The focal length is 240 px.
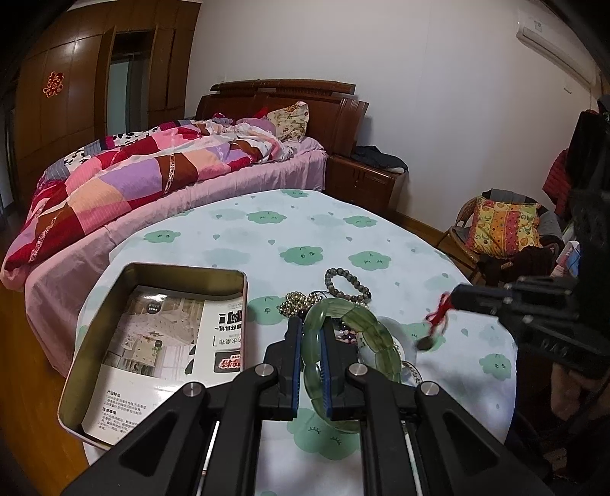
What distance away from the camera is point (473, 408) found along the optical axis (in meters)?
0.16

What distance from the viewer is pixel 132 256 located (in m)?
0.28

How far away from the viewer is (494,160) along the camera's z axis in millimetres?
1231

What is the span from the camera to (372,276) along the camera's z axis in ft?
1.10

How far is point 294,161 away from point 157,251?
1.27 meters

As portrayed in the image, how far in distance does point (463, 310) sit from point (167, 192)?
3.240 ft

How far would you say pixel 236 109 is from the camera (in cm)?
194.1

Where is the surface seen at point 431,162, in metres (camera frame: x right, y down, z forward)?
(0.978, -0.794, 1.539)

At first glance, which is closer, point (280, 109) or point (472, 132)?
point (472, 132)

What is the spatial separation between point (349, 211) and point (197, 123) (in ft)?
4.84

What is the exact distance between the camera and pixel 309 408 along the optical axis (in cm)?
17.7

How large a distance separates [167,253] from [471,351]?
439mm

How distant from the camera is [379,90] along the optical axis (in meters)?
1.45

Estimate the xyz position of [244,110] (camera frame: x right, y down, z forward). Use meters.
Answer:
(-0.615, -1.494, 1.893)

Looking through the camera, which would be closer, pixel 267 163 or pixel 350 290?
pixel 350 290

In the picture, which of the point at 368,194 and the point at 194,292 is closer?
the point at 194,292

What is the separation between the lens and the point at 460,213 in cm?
108.4
